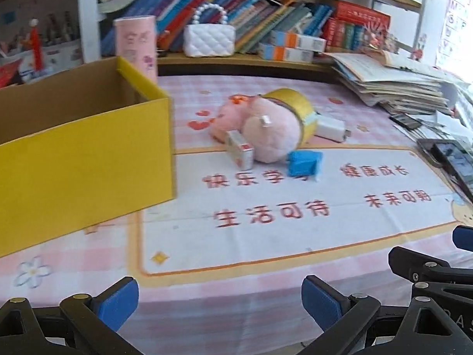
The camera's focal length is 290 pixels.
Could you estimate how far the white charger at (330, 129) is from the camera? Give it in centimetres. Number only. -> 44.1
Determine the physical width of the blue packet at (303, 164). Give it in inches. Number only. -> 1.7
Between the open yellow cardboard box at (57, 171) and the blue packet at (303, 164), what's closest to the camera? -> open yellow cardboard box
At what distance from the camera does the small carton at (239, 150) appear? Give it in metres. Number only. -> 0.356
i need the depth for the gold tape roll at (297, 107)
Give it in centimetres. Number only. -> 35.5
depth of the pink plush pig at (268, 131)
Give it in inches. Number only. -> 13.1
